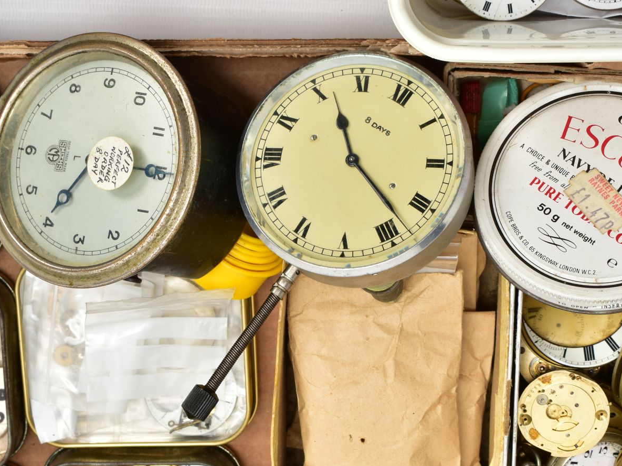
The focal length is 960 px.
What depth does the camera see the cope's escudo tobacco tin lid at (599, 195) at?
377 mm
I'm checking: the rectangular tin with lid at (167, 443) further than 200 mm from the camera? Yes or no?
yes
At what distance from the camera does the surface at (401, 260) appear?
352 mm
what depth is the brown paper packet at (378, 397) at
409 mm
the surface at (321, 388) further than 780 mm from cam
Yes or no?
no
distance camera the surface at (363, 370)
411 mm
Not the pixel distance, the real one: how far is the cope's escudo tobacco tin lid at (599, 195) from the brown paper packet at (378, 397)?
122 mm
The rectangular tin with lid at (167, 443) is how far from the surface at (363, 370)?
118 mm
